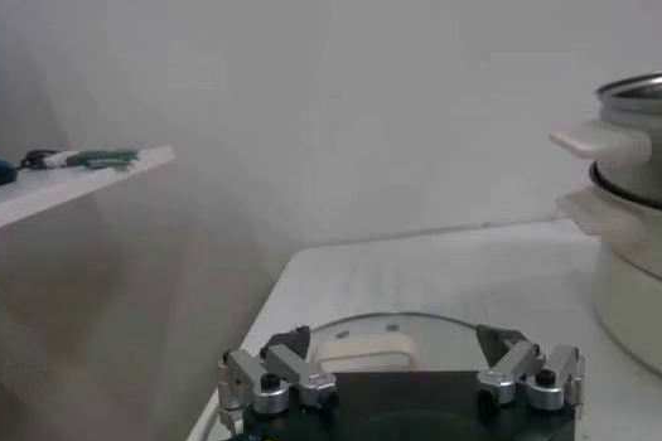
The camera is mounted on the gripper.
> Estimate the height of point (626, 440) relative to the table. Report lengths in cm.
0.0
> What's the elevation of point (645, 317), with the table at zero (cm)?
5.4
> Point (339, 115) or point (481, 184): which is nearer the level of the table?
point (481, 184)
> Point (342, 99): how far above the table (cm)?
22.9
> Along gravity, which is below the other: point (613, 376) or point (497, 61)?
point (613, 376)
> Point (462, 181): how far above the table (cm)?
8.2
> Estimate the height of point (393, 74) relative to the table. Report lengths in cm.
25.4
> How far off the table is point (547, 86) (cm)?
20.7
